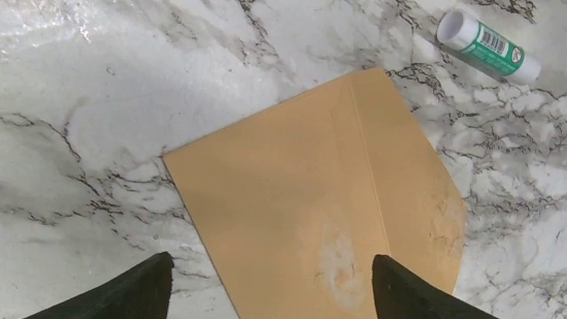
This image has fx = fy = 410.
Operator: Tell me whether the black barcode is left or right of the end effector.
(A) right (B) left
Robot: A
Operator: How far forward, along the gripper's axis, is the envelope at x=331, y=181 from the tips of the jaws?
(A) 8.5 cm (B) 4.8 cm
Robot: A
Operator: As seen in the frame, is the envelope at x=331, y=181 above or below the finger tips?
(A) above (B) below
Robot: A
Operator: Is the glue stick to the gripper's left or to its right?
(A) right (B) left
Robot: A
